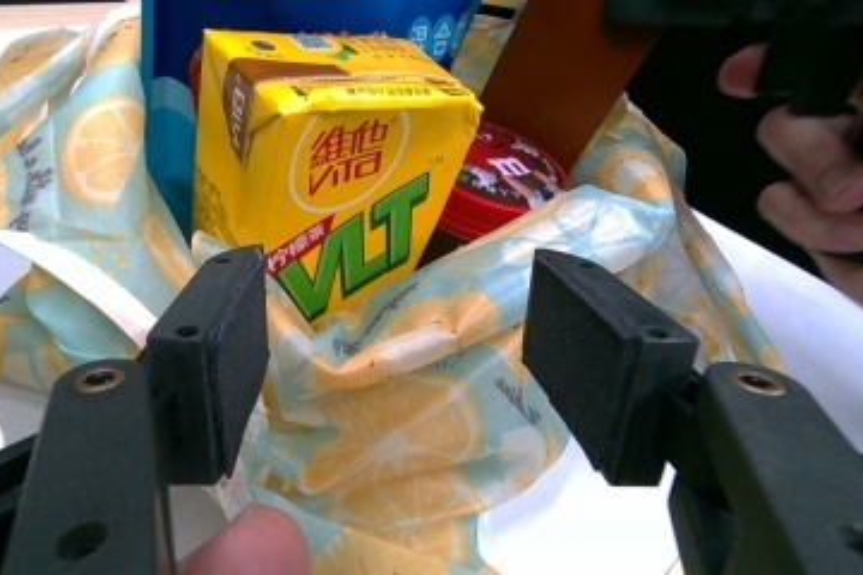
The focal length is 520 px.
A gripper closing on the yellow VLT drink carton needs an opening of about 0.072 metres.
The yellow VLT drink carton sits 0.115 metres from the camera.
